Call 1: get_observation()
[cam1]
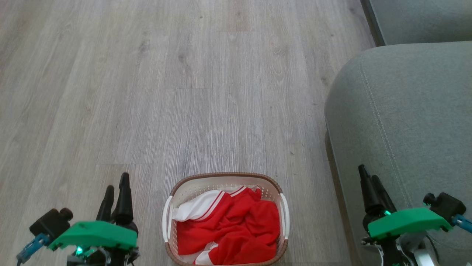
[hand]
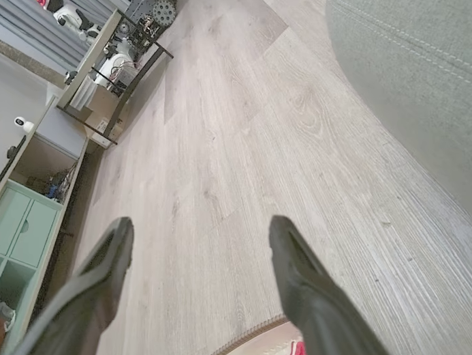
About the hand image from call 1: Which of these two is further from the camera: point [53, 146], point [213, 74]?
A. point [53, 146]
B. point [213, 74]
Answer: A
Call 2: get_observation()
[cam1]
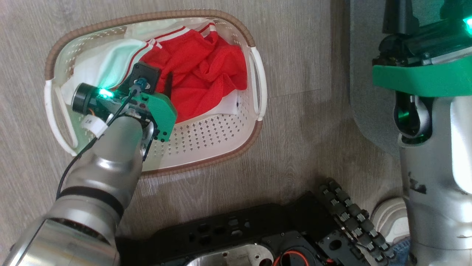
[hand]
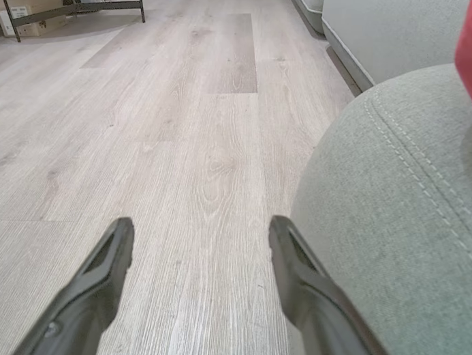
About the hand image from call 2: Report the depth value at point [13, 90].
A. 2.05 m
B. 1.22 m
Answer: B
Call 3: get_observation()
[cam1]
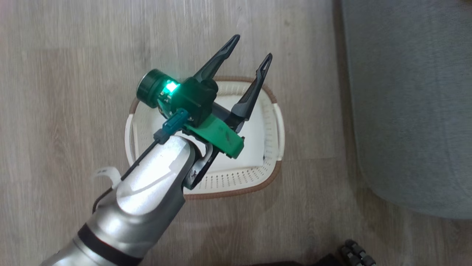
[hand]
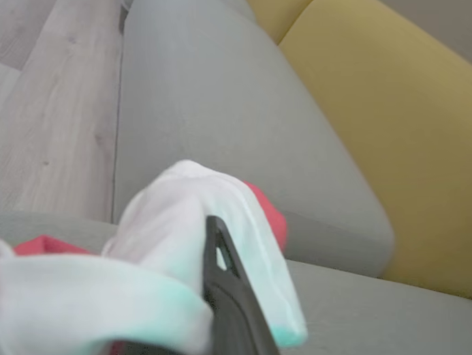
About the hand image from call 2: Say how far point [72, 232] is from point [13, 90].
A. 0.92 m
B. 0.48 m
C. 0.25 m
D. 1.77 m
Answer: A
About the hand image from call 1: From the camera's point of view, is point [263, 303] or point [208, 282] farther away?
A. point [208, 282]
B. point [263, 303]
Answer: A
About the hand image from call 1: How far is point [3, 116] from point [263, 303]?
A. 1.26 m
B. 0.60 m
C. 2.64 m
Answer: C
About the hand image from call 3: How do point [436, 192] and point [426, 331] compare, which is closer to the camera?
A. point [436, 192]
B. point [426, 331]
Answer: B
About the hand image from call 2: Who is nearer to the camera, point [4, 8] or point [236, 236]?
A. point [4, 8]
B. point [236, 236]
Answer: B
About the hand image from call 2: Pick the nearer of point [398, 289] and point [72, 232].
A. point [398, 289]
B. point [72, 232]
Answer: A
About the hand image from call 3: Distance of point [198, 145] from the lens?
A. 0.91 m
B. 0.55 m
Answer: B
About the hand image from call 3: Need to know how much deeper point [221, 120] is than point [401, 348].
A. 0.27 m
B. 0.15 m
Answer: B
